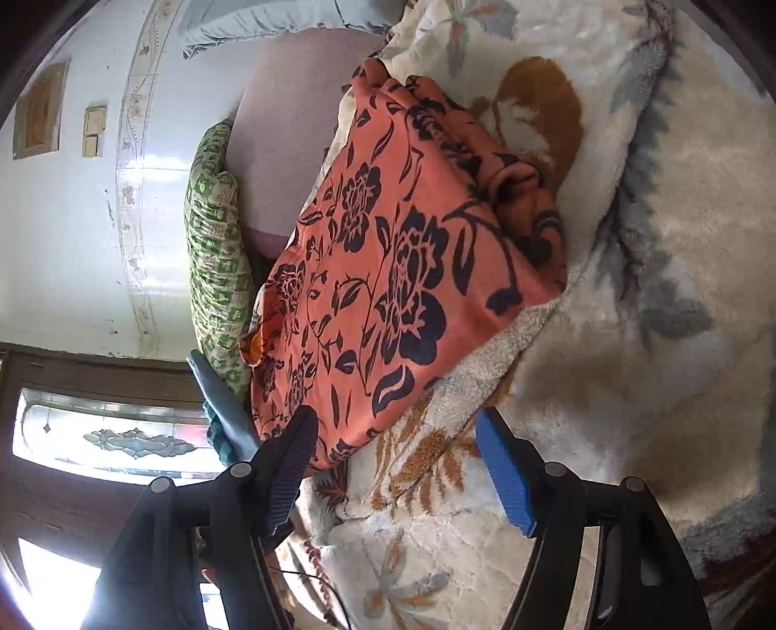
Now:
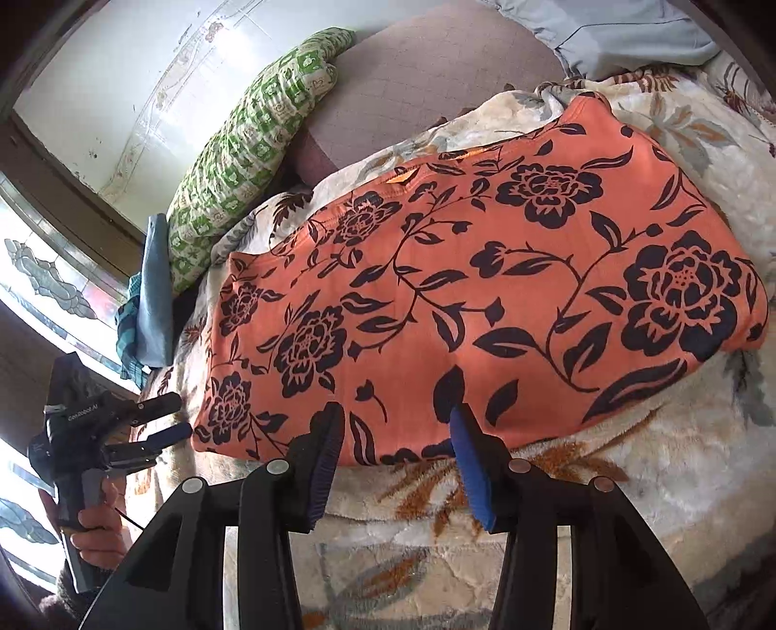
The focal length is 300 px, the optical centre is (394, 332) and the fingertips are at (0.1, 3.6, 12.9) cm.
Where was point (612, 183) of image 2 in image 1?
[386, 170]
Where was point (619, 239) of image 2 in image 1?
[388, 237]
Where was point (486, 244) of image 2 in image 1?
[335, 286]
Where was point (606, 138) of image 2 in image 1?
[379, 114]
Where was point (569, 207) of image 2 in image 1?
[365, 221]
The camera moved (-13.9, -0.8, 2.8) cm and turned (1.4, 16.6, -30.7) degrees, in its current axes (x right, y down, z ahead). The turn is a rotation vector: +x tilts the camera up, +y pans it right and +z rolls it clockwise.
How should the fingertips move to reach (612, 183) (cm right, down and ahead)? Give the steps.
In image 1: (386, 170)
Lens distortion: too large to triangulate
Depth ≈ 14.0 cm
Right of the camera ≈ 14.4 cm
Down from the camera ≈ -9.8 cm
Offset = (right, down, depth) - fingertips = (14.4, -9.8, 14.0) - (0.1, 3.6, 12.9) = (14.3, -13.4, 1.1) cm
If I closed now, would that point be between the fingertips? no
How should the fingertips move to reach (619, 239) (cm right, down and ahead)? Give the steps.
In image 1: (388, 237)
Lens distortion: too large to triangulate
Depth ≈ 12.8 cm
Right of the camera ≈ 12.7 cm
Down from the camera ≈ -5.3 cm
Offset = (right, down, depth) - fingertips = (12.7, -5.3, 12.8) - (0.1, 3.6, 12.9) = (12.6, -8.9, -0.1) cm
If I closed now, would that point be between the fingertips? no
